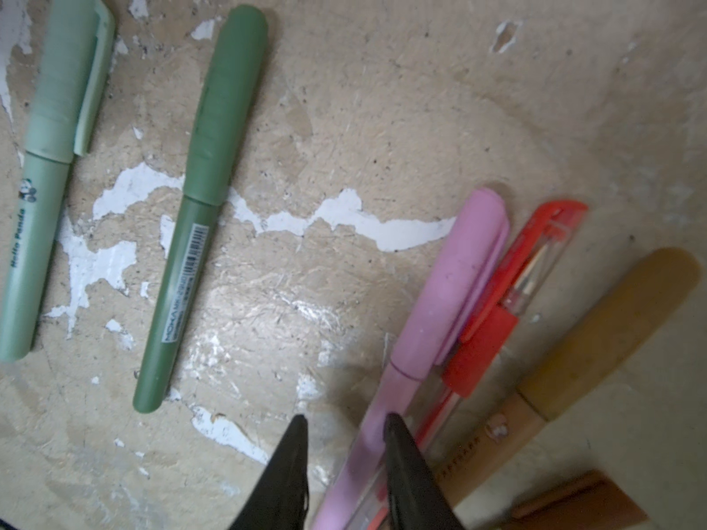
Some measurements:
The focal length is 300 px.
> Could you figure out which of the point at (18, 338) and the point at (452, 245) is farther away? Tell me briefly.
the point at (18, 338)
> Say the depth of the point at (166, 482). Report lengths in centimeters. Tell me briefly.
Close to 12.3 centimeters.
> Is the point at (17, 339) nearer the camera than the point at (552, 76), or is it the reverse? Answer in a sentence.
That's the point at (552, 76).
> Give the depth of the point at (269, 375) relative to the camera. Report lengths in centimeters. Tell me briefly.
11.3 centimeters.
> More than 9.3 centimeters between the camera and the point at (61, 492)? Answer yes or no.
Yes
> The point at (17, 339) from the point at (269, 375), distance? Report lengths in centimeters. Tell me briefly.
Around 10.3 centimeters.
